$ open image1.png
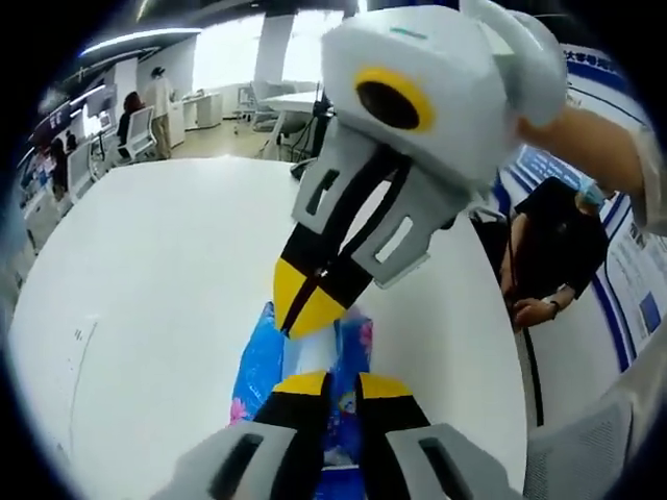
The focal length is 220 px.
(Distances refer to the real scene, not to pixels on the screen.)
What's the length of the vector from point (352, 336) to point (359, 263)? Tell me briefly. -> Best guess: 71 mm.
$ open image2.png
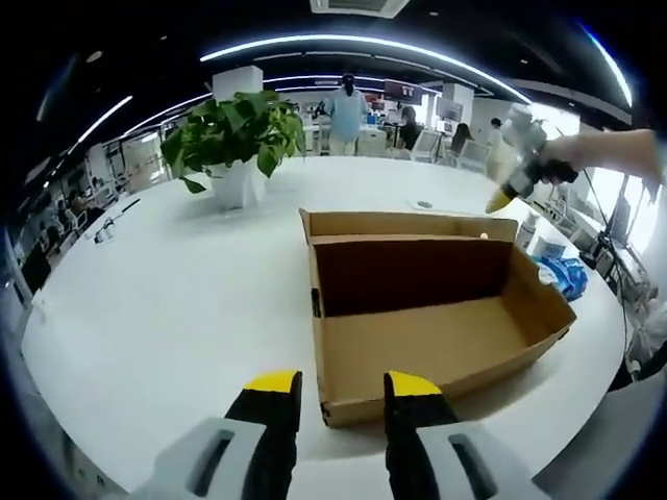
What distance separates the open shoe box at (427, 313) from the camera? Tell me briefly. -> Maybe 265 mm.
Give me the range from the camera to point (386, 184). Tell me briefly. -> About 638 mm from the camera.
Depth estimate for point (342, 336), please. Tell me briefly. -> Depth: 237 mm.
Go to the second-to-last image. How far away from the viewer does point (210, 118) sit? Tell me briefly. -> It's roughly 2607 mm from the lens.
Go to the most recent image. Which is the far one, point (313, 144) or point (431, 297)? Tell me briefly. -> Point (313, 144) lies farther out.
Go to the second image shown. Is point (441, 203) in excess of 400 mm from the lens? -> yes
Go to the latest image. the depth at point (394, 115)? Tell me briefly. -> Around 2520 mm.
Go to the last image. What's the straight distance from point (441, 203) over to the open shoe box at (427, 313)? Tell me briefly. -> That's roughly 419 mm.
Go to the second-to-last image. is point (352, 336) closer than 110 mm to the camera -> no
